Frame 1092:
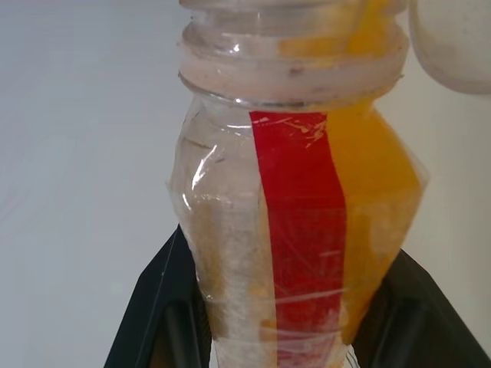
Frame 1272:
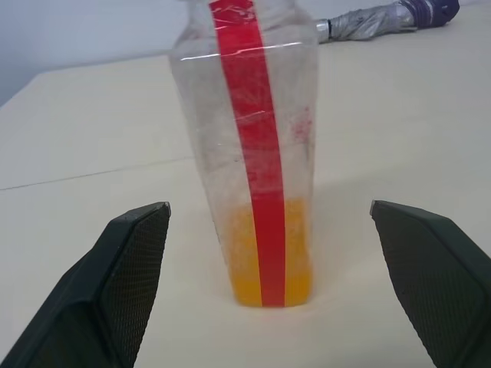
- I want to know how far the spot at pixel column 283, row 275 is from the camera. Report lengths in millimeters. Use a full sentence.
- The estimated depth of the spot at pixel column 283, row 275 from the camera is 138 millimetres.
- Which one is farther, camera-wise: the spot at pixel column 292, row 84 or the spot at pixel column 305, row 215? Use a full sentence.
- Of the spot at pixel column 292, row 84 and the spot at pixel column 305, row 215, the more remote from the camera is the spot at pixel column 305, row 215.
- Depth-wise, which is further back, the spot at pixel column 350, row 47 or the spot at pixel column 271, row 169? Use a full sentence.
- Depth comparison of the spot at pixel column 350, row 47 and the spot at pixel column 271, row 169: the farther is the spot at pixel column 350, row 47.
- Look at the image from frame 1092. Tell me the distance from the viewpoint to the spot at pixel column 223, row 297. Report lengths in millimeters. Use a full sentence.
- The spot at pixel column 223, row 297 lies at roughly 66 millimetres from the camera.
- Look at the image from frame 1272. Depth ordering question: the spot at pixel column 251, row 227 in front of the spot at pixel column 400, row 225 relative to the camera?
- no
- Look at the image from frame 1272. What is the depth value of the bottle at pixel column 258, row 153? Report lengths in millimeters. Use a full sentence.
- The range from the camera to the bottle at pixel column 258, row 153 is 105 millimetres.
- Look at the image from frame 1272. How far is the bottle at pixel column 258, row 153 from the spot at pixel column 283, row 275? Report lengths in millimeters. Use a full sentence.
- A string stretched from the bottle at pixel column 258, row 153 to the spot at pixel column 283, row 275 would measure 63 millimetres.
